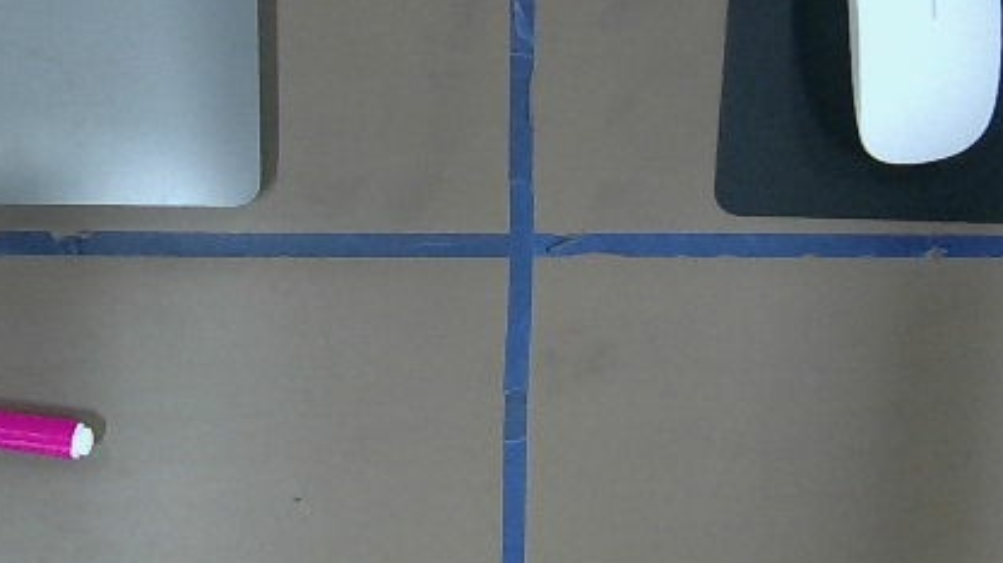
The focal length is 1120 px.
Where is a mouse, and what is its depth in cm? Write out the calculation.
Position in the image: (924, 1)
Endpoints: (851, 20), (1002, 14)
Span in pixels = sqrt((1002 - 851)^2 + (20 - 14)^2) = 151 px
Actual span ≈ 6.1 cm
Distance from the camera = focal length * actual span / span in pixels = 1120 * 6.1 / 151 = 45.2 cm
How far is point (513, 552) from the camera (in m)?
0.493
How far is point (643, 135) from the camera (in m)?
0.461
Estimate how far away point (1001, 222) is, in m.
0.478
